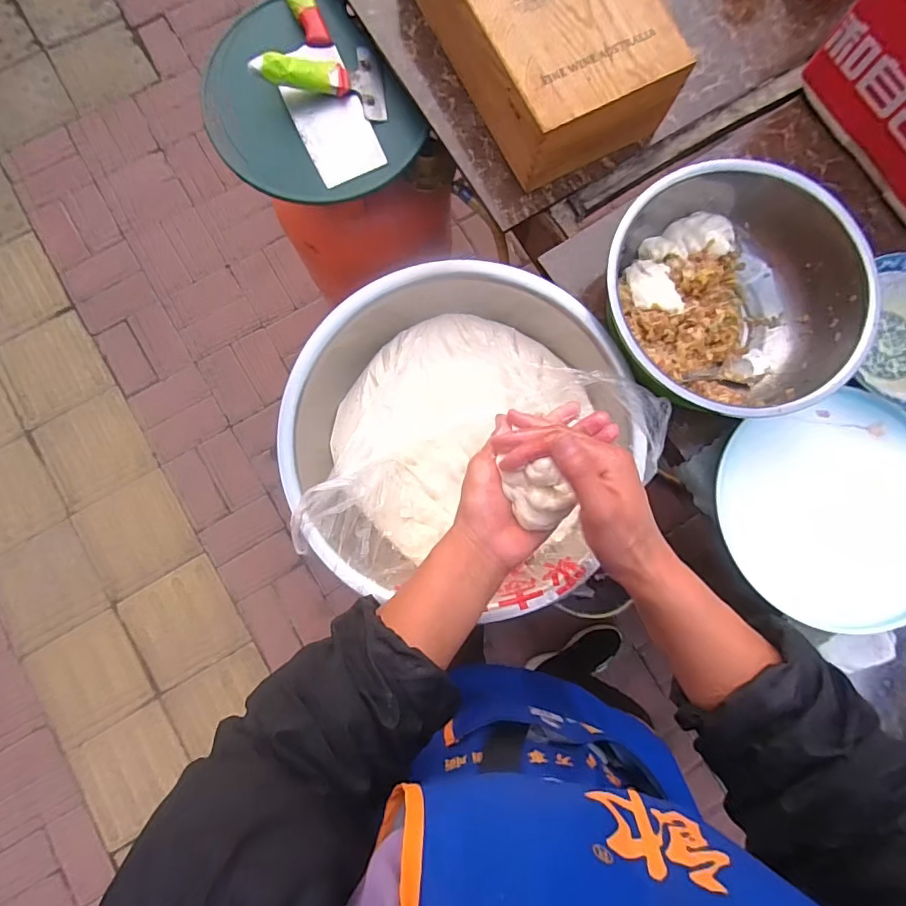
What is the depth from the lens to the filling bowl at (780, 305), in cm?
53.1
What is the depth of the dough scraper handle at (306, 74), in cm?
61.2
